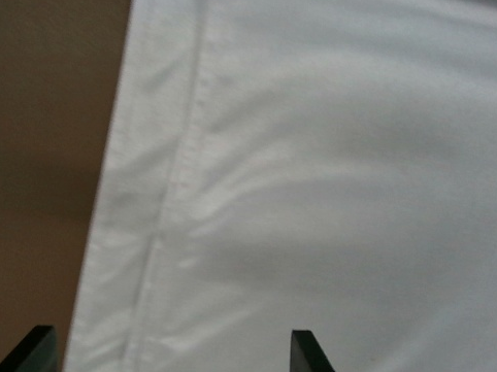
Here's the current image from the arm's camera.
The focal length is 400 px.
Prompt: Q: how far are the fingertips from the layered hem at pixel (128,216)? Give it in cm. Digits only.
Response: 11.2

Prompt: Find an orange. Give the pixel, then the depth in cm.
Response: can't see any orange

